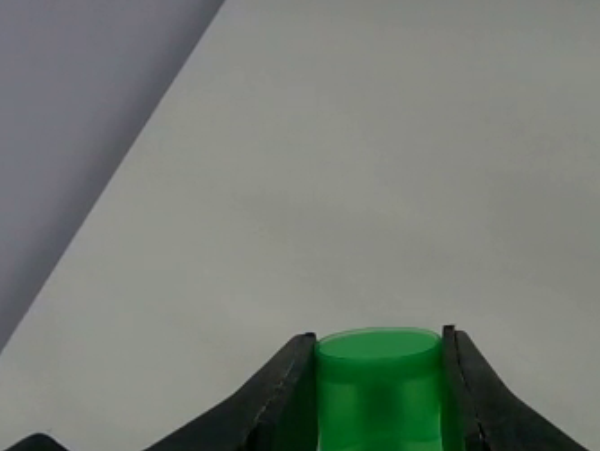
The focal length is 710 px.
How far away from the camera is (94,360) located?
0.525m

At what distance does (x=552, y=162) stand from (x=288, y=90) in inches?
8.93

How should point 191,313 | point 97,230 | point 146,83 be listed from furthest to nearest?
point 146,83 → point 97,230 → point 191,313

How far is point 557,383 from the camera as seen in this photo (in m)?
0.337

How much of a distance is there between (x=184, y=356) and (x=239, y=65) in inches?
9.73

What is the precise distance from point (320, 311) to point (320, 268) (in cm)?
3.0

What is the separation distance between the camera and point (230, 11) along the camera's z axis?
641 millimetres

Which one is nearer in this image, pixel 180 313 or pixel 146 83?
pixel 180 313

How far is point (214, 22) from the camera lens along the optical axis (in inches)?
25.41

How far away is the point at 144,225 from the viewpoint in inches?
22.28

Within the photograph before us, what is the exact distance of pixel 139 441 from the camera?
0.469m

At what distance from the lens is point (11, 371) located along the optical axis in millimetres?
570

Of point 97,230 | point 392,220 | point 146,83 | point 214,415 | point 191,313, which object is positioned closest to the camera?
point 214,415

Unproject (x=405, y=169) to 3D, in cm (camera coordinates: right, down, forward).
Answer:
(6.8, -3.6, 45.4)

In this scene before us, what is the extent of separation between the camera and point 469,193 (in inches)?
16.49

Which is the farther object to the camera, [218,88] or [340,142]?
[218,88]

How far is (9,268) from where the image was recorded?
2.020 ft

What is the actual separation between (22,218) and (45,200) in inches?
0.92

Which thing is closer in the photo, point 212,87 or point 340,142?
point 340,142

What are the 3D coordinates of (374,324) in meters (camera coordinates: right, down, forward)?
(0.044, 0.058, 0.412)

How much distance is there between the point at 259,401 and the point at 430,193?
0.343 metres

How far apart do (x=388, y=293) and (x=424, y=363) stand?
28.7 centimetres

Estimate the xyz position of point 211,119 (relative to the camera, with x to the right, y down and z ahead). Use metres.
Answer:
(-0.068, -0.083, 0.584)
